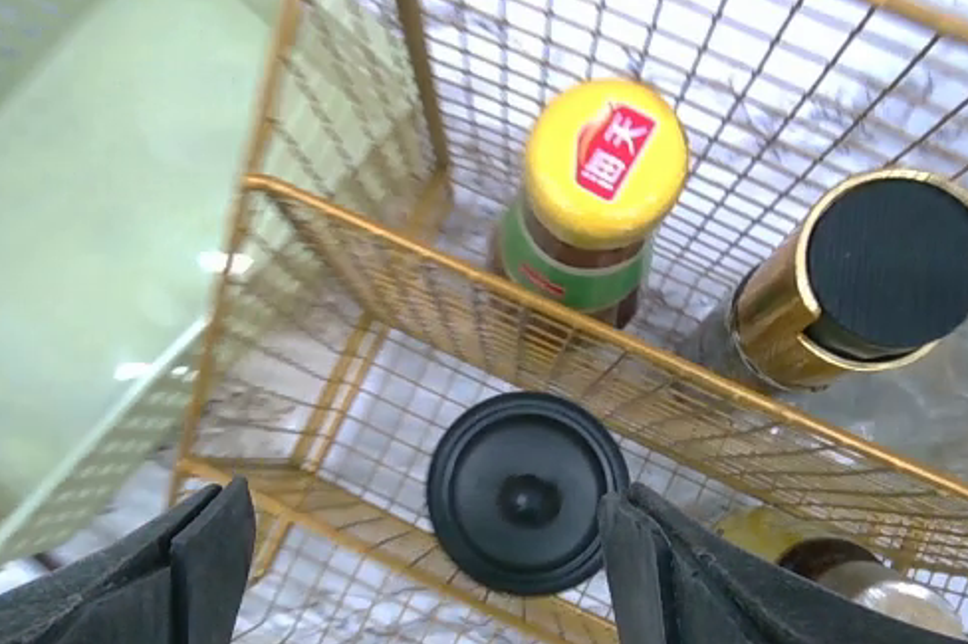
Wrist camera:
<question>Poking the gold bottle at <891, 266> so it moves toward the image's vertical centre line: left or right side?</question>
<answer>Right</answer>
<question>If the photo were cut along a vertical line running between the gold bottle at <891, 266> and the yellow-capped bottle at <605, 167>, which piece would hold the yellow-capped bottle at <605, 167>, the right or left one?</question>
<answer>Left</answer>
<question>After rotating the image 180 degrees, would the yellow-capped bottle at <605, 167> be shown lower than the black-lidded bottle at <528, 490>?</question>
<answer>Yes</answer>
